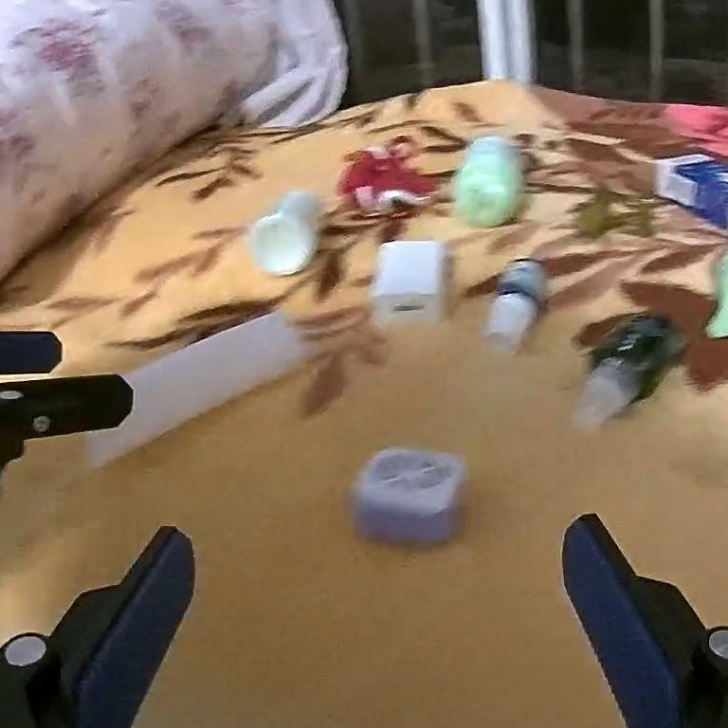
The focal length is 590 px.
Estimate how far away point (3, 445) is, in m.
0.128
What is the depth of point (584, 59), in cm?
66.4
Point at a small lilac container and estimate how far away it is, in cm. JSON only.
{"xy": [408, 495], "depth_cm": 17.5}
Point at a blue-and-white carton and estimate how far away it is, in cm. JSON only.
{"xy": [716, 190], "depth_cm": 35.9}
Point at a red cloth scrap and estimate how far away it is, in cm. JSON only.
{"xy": [384, 175], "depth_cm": 41.0}
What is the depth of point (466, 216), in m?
0.389
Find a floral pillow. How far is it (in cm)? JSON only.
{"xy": [33, 104], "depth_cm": 38.5}
